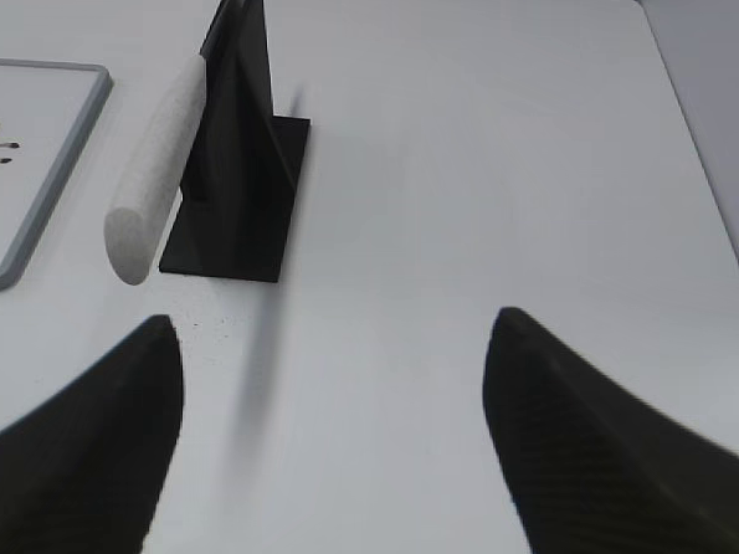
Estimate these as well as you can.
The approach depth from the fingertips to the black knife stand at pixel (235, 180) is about 25.4 centimeters.
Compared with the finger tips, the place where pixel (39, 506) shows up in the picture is lower.
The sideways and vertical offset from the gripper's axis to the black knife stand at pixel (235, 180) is 5.8 centimeters to the left and 5.2 centimeters down.
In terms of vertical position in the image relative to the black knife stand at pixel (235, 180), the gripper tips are further down.
